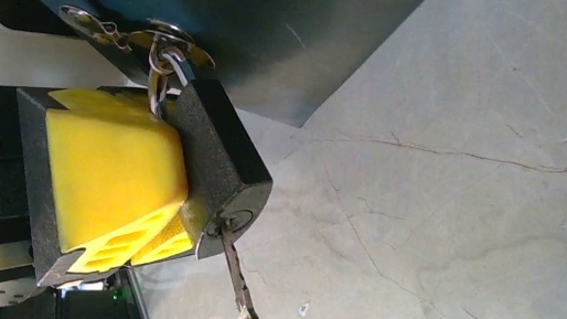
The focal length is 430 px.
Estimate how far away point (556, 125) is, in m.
0.118
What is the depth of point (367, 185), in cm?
18.0
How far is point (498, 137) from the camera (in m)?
0.132
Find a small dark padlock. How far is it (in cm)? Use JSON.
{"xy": [231, 182], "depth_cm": 8.4}
